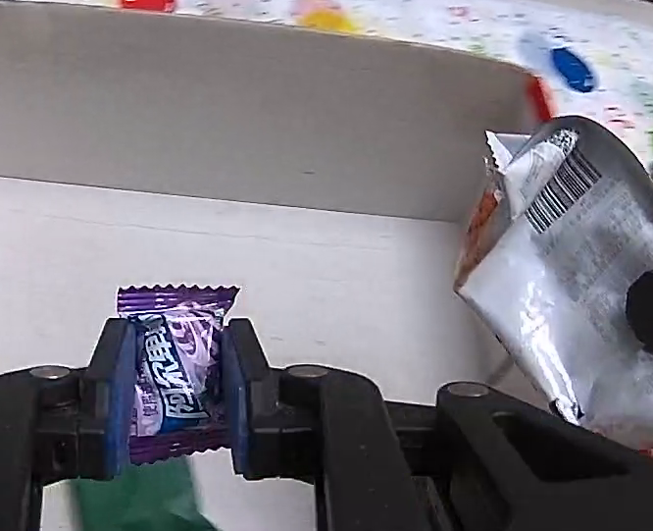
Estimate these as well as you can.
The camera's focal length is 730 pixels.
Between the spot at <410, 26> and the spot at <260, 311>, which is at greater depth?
the spot at <410, 26>

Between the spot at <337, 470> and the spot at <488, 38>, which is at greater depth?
the spot at <488, 38>

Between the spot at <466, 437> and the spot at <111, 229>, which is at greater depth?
the spot at <111, 229>

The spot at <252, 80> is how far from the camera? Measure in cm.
32 centimetres

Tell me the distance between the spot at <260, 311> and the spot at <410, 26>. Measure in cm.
27 centimetres

